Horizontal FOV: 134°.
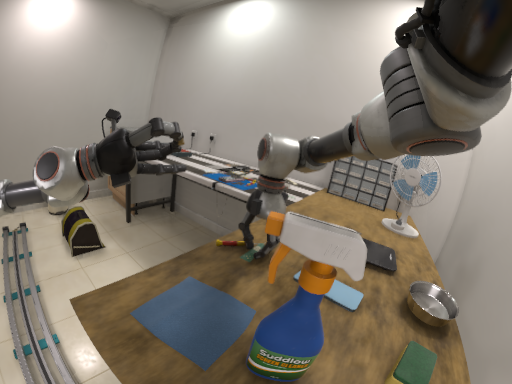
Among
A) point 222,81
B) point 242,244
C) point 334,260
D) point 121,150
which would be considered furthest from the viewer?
point 222,81

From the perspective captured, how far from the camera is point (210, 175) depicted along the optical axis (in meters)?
1.23

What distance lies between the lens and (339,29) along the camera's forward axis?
126.4 centimetres

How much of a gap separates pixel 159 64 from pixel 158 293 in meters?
2.98

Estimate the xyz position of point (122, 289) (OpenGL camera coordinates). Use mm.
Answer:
(-233, -170, -306)

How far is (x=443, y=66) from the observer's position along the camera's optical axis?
0.08m

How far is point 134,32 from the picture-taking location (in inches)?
74.48

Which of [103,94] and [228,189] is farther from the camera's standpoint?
[103,94]

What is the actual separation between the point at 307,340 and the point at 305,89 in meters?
1.64

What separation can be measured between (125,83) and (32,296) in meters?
2.42

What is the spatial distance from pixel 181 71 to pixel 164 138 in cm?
83.0

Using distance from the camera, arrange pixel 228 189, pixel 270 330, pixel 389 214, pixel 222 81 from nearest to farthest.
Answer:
pixel 270 330, pixel 228 189, pixel 389 214, pixel 222 81

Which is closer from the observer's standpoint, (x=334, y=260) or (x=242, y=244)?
(x=334, y=260)

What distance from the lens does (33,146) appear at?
1.39m

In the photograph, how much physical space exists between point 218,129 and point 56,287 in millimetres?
1859

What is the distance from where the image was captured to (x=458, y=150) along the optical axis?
5.70 inches

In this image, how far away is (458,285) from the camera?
71.8 centimetres

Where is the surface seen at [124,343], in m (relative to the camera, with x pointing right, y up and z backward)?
(-0.180, -0.207, -0.211)

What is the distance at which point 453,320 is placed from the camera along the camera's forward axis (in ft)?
1.00

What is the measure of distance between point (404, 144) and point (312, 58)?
162.3 cm

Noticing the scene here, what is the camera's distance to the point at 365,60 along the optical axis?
1227 mm

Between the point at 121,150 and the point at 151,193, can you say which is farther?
the point at 151,193

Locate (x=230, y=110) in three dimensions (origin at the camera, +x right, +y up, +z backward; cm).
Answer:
(-23.1, 73.8, -187.9)
